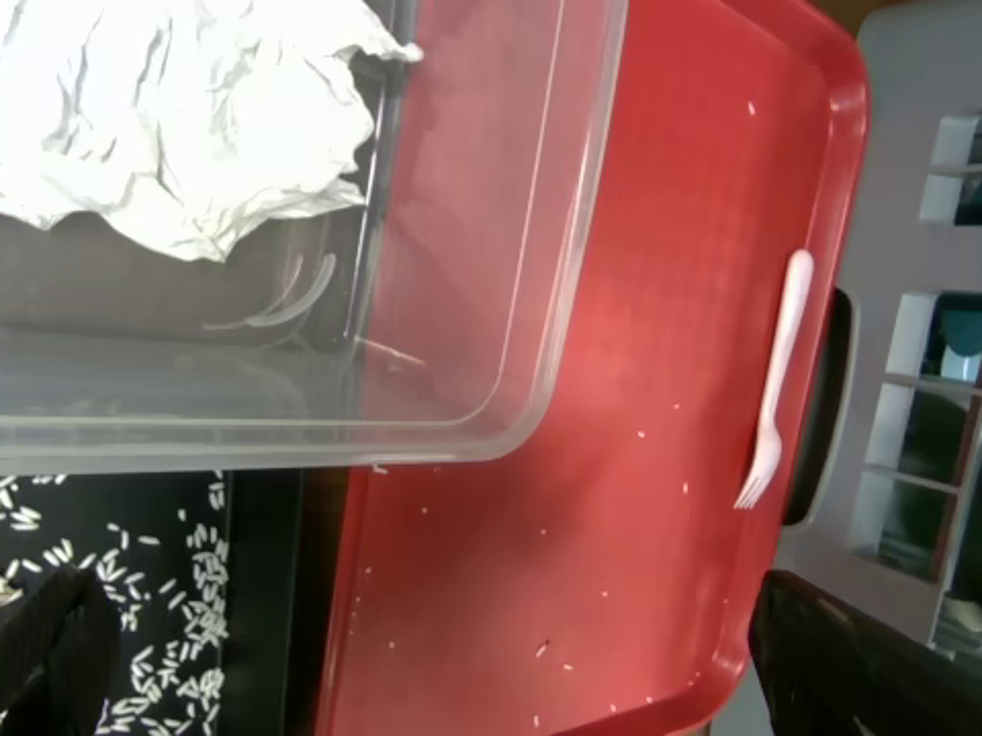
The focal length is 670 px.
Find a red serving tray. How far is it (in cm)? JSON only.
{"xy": [577, 548], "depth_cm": 33.3}
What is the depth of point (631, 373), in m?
0.331
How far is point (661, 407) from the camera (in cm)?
34.8
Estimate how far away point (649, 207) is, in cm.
31.8
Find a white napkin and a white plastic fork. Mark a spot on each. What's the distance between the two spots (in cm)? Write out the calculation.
White napkin: at (162, 113), depth ≈ 18.8 cm
White plastic fork: at (768, 452), depth ≈ 39.3 cm
Offset in the image plane ≈ 30.2 cm
Depth offset = 39.3 − 18.8 = 20.5 cm
Distance = √(offset in the image plane² + depth offset²) = √(30.2² + 20.5²) = 36.5 cm
